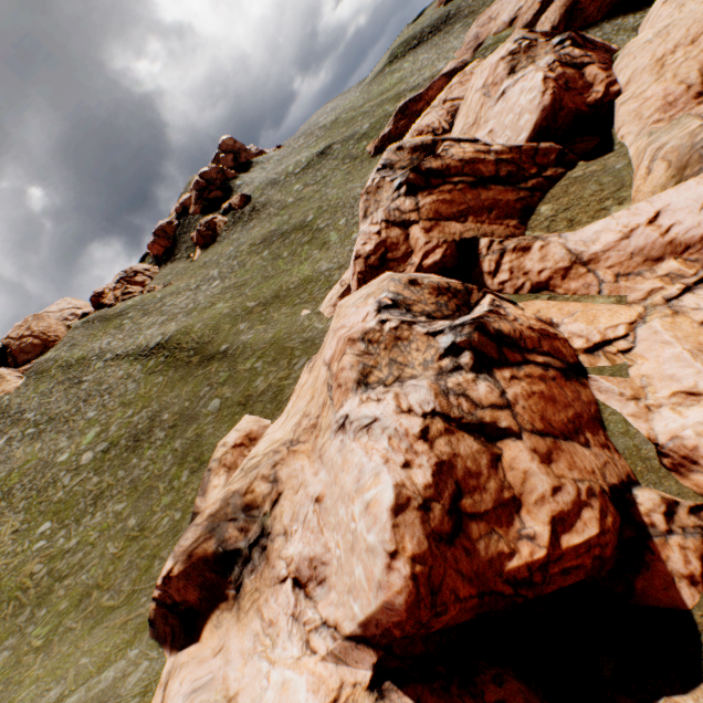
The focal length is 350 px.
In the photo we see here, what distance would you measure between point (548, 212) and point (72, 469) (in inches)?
1621

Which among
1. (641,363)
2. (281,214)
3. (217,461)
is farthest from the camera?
(281,214)

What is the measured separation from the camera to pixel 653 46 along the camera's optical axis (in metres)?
23.4

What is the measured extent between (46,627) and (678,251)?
3600 cm

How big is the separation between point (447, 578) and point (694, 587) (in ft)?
23.1

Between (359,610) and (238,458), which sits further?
(238,458)

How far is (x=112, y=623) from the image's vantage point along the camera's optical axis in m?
17.4

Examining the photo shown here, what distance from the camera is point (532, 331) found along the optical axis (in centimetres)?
1473

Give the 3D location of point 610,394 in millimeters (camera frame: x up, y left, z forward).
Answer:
(-1630, -9946, 13534)

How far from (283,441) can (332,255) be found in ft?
72.2

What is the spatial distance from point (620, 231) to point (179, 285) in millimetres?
52263

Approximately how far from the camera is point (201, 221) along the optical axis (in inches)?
2398

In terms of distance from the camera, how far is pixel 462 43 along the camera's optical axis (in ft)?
184

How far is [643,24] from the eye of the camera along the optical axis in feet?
96.3

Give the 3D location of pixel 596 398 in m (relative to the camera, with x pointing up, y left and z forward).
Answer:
(-1.85, -9.66, 13.92)

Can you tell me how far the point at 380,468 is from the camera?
10.1 metres

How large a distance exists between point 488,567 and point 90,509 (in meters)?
28.7

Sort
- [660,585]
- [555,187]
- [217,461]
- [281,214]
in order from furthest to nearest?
[281,214] > [555,187] > [217,461] > [660,585]

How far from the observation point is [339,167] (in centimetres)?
5168

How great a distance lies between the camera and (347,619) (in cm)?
1038

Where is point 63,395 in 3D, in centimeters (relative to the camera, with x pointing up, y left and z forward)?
(-491, 3243, 3993)

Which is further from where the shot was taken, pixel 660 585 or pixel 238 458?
pixel 238 458

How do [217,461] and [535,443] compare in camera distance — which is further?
[217,461]
